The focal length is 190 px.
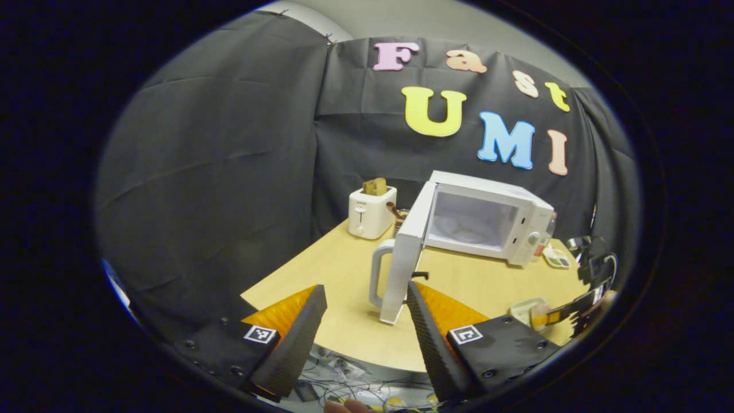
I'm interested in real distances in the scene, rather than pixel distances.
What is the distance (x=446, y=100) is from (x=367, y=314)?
44.12 inches

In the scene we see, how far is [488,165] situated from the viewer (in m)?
0.808

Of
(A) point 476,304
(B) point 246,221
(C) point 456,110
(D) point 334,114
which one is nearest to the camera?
(A) point 476,304

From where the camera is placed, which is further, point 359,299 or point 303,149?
point 303,149

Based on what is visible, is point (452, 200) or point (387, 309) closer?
point (387, 309)

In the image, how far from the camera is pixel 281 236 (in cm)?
86.2

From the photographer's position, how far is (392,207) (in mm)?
568

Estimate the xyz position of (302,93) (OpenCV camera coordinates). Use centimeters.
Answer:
(-35.5, -72.7, 77.3)

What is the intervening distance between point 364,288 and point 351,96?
1.085 metres

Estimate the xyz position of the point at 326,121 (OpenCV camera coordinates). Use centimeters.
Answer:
(-24.0, -59.7, 95.5)

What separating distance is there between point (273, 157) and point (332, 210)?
512mm

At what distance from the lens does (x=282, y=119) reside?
723 millimetres

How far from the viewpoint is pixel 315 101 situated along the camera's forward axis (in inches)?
34.73

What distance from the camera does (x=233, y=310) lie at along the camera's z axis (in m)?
0.550

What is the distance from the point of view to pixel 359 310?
35.2 centimetres

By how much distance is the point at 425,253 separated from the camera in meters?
0.591

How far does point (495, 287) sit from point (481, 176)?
688mm
